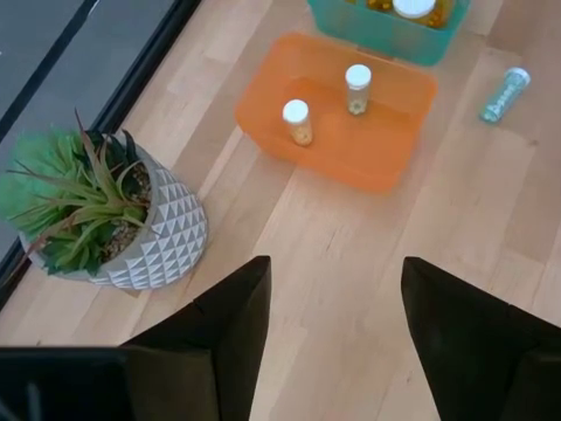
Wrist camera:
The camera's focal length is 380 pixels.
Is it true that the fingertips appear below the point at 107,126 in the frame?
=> Yes.
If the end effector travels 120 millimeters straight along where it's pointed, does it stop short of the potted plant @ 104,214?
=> yes
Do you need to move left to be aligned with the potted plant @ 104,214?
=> yes
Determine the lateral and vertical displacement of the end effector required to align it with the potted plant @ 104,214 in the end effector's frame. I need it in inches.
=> Move 6.5 inches left and 1.8 inches down.
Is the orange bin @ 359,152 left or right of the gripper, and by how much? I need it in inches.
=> It comes to 2.2 inches right.
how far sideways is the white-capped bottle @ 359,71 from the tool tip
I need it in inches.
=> It's 2.0 inches right.
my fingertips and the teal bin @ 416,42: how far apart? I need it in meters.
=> Around 0.407 meters to the teal bin @ 416,42.
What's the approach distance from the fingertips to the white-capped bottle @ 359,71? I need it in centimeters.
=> Around 32.8 centimeters to go.
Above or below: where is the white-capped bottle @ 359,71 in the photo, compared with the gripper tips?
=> In the photo, the white-capped bottle @ 359,71 is above the gripper tips.
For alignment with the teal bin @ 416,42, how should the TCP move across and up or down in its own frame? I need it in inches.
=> The gripper should go 4.8 inches right and 3.7 inches up.
